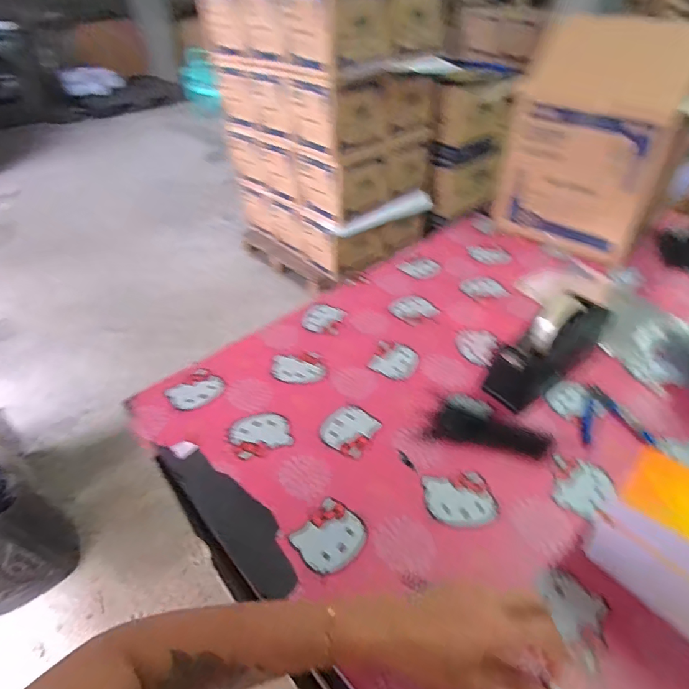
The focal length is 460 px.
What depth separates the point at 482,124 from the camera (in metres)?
2.36

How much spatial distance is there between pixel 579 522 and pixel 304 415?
37.3 cm

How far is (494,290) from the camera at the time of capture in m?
0.89

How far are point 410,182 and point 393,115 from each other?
0.40 metres

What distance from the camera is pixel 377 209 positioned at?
2.39 meters

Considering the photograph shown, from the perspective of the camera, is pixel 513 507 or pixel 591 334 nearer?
pixel 513 507

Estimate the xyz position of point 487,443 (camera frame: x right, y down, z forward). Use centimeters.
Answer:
(19.2, 13.3, 61.4)

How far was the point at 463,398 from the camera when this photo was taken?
2.194 ft

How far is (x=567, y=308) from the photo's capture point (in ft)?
2.10

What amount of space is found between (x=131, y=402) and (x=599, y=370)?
73.3 centimetres

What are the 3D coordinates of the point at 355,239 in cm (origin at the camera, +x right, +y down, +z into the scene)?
(6.5, -62.8, 272.0)

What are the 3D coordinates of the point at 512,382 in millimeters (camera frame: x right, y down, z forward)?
(243, 56, 663)

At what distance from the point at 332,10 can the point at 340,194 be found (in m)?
0.71

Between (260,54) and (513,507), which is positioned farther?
(260,54)

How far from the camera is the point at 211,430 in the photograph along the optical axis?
642mm

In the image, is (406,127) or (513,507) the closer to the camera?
(513,507)

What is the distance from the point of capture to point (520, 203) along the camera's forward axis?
1.00m

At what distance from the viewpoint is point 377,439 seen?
62.5cm

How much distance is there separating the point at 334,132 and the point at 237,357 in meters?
1.54

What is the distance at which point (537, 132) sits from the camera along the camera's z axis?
0.89m

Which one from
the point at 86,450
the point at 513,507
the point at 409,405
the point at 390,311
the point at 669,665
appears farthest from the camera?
the point at 86,450

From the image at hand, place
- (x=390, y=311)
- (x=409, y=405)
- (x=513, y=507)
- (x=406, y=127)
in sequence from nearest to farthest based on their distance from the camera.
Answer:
(x=513, y=507)
(x=409, y=405)
(x=390, y=311)
(x=406, y=127)

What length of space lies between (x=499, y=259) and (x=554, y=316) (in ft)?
1.13
